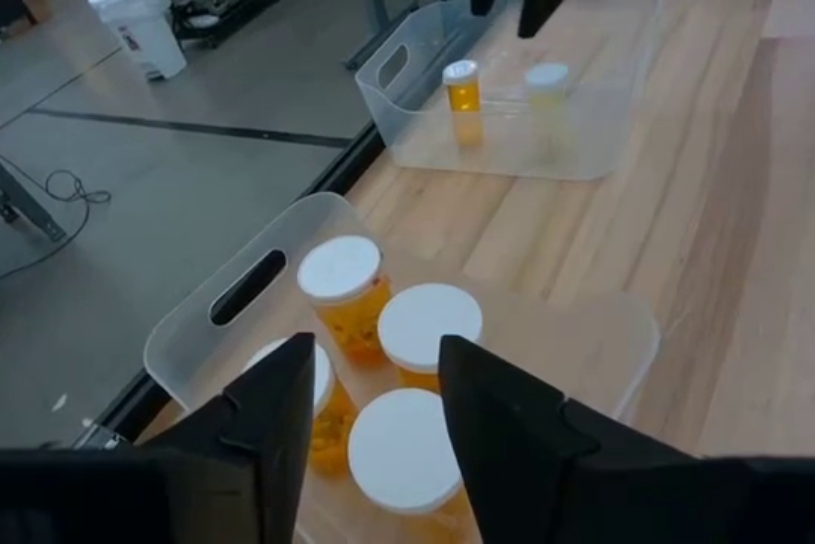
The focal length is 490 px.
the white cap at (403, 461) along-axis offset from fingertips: 5.1 cm
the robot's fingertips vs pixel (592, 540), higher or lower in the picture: higher
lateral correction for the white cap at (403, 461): right
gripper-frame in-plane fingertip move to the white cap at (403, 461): 1.3 cm to the right / 7.1 cm down
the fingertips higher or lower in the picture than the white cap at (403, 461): higher
